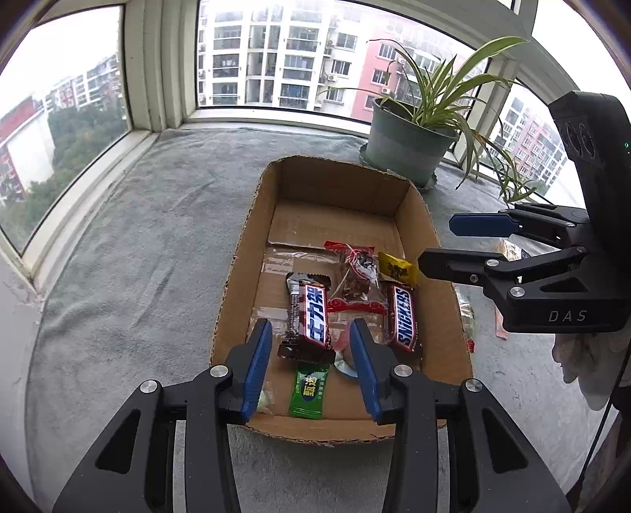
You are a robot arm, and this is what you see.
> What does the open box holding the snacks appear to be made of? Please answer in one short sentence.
It appears to be made of brown cardboard.
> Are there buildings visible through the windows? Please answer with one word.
Yes
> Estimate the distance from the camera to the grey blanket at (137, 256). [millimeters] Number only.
214
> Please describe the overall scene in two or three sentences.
A grey fabric-covered surface beside large windows holds an open container with several wrapped snacks inside, and a potted plant stands near the glass. Black gripper jaws with blue tips reach in from the bottom of the view, and another black robotic gripper is visible on the right. Apartment buildings and trees can be seen outside.
